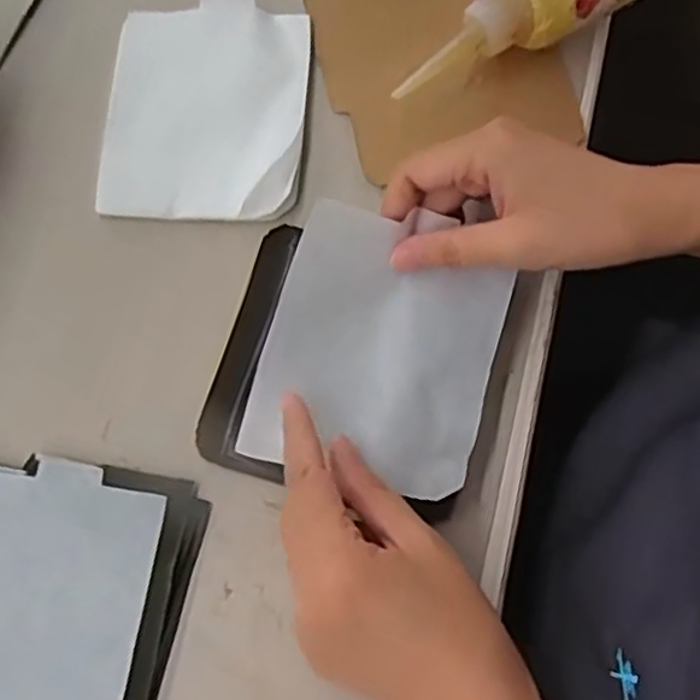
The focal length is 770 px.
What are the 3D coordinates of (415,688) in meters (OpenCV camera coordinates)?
(0.026, 0.133, 0.301)

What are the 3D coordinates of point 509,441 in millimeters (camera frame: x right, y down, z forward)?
(81, 46, 385)

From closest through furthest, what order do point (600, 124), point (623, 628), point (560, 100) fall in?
1. point (623, 628)
2. point (560, 100)
3. point (600, 124)

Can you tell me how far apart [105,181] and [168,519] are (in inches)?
7.23

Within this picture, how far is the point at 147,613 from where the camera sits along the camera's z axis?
365mm

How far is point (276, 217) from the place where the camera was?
408 mm

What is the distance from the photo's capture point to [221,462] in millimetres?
382

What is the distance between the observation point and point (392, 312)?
14.08 inches

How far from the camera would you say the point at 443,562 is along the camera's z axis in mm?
315

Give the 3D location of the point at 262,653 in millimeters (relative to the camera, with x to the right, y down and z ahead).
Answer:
(-41, 141, 360)

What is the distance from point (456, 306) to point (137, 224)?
0.583ft

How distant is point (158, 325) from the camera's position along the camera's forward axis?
40.0 centimetres

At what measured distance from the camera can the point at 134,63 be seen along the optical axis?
43.2 cm

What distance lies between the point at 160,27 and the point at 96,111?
6.1cm

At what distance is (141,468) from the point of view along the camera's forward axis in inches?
14.94

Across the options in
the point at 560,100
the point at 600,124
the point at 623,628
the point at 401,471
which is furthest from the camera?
the point at 600,124

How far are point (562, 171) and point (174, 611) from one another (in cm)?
26.7

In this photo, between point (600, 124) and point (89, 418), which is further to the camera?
point (600, 124)

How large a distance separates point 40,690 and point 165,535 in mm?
84

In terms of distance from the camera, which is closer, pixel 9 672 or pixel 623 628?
pixel 623 628

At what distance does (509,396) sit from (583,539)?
0.268ft

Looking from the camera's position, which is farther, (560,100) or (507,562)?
(560,100)

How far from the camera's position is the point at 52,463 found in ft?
1.24
